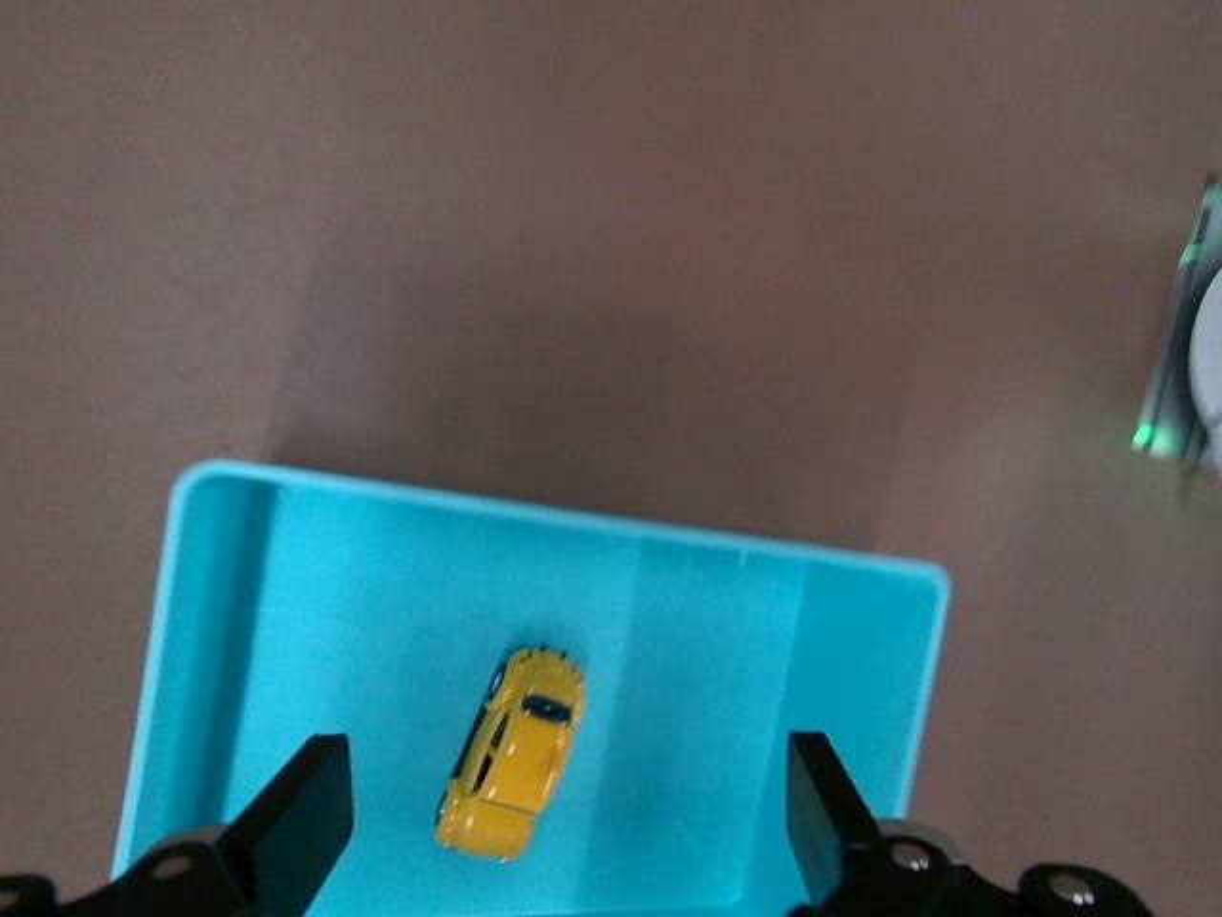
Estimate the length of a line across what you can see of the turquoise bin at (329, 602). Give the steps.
Actual size ~ 31.9 cm
Edge pixels: (145, 668), (912, 782)
Size in the image = sqrt((912 - 145)**2 + (782 - 668)**2) = 775 px
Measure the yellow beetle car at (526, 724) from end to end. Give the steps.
Actual size ~ 9.8 cm
Edge pixels: (472, 853), (557, 653)
Size in the image = sqrt((557 - 472)**2 + (853 - 653)**2) = 217 px
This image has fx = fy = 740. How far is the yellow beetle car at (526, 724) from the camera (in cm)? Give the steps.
Distance from the camera = focal length * actual size / size in the image = 740 * 9.8 / 217 = 33.4 cm
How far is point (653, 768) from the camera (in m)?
0.41
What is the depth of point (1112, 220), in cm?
48.4
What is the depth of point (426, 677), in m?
0.36
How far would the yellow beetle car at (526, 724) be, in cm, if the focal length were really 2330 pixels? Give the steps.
Distance from the camera = focal length * actual size / size in the image = 2330 * 9.8 / 217 = 105.2 cm
